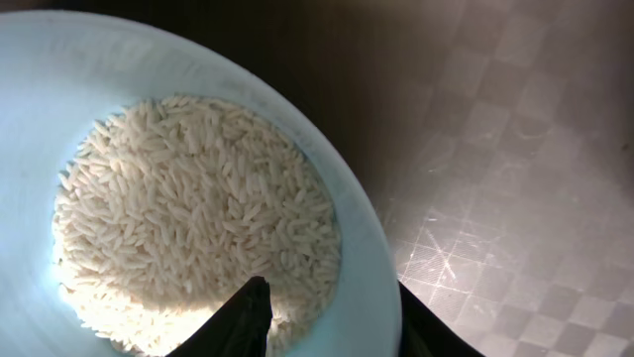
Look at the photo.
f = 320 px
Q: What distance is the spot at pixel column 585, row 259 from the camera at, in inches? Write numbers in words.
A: Four inches.
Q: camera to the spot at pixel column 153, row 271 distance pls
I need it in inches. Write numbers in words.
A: Four inches.
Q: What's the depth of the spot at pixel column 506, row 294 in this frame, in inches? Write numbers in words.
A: Four inches.
